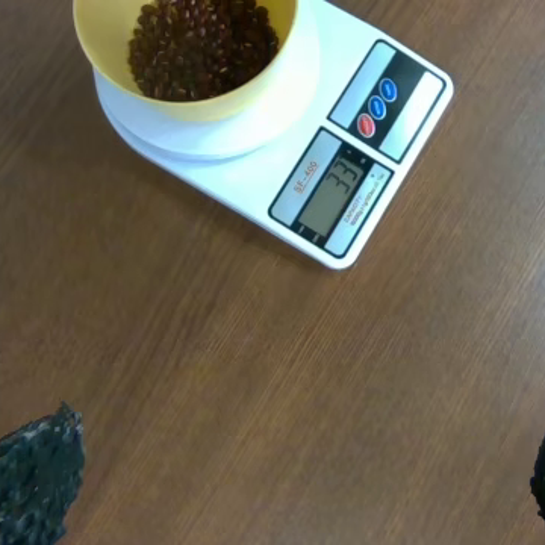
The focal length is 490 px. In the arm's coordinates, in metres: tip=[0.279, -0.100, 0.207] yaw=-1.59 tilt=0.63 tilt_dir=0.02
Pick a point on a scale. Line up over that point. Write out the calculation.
Scale: at (305, 161)
Going straight down, the gripper lands at: (323, 386)
Gap right in the picture ≈ -0.013 m
Gap up in the picture ≈ 0.140 m
Picture right, in the arm's axes = (cos(yaw), sin(yaw)) = (cos(-1.59), sin(-1.59)) = (-0.019, -1.000)
Picture up, in the arm's axes = (-sin(yaw), cos(yaw)) = (1.000, -0.019)
Move = gap right × picture right + gap up × picture up = -0.013 × (-0.019, -1.000) + 0.140 × (1.000, -0.019) = (0.140, 0.010) m
Goal = tip + move = (0.279, -0.100) + (0.140, 0.010) = (0.419, -0.090) m
Length of the move = √(0.140² + 0.010²) = 0.140 m
Lined up before the move (within 0.02 m)? 0.140 ≥ 0.02, so no
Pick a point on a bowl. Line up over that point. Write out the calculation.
Bowl: at (109, 32)
Going straight down, the gripper lands at: (323, 386)
Gap right in the picture ≈ -0.124 m
Gap up in the picture ≈ 0.200 m
Picture right, in the arm's axes = (cos(yaw), sin(yaw)) = (cos(-1.59), sin(-1.59)) = (-0.019, -1.000)
Picture up, in the arm's axes = (-sin(yaw), cos(yaw)) = (1.000, -0.019)
Move = gap right × picture right + gap up × picture up = -0.124 × (-0.019, -1.000) + 0.200 × (1.000, -0.019) = (0.202, 0.120) m
Goal = tip + move = (0.279, -0.100) + (0.202, 0.120) = (0.481, 0.020) m
Length of the move = √(0.202² + 0.120²) = 0.235 m
Lined up before the move (within 0.02 m)? 0.235 ≥ 0.02, so no
